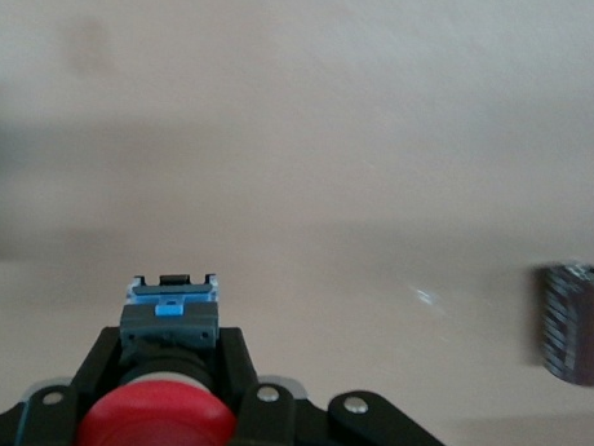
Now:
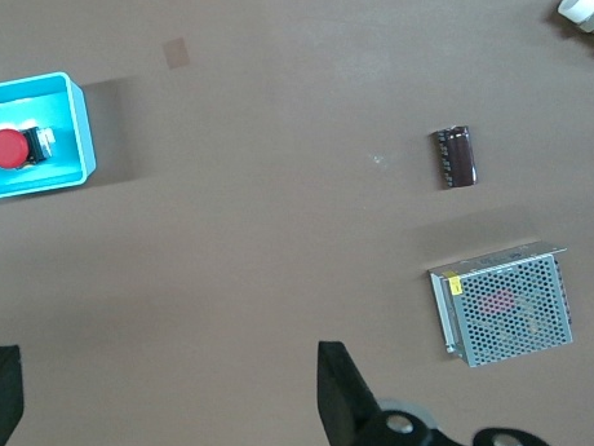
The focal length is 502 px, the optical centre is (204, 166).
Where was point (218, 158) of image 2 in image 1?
[141, 248]
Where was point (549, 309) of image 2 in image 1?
out of view
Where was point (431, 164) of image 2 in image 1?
[525, 320]
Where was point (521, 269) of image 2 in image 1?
out of view
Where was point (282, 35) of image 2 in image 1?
[292, 40]
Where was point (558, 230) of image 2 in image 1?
out of view
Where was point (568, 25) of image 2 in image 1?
out of view
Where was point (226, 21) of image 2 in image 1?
out of view
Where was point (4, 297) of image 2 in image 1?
out of view
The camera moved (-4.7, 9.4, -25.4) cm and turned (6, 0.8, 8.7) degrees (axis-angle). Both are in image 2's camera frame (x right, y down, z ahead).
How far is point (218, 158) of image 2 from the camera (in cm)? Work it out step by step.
In image 1: (141, 248)
Lens distortion: small
With the camera's turn undone = (141, 248) rotated by (-6, -0.8, -8.7) degrees = (150, 313)
Disparity in y = 313 − 158 = 155 px
Pixels from centre = 313 − 166 = 147 px
Depth = (focal length × move down − pixels from centre × move ahead) / disparity = (502 × 9.4 − 147 × (-25.4)) / 155 = (4718.8 − (-3733.8)) / 155 = 8452.6 / 155 = 54.5 cm
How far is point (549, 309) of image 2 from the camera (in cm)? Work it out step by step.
In image 1: out of view, so can't triangulate
Depth by eye ≈ 50.9 cm
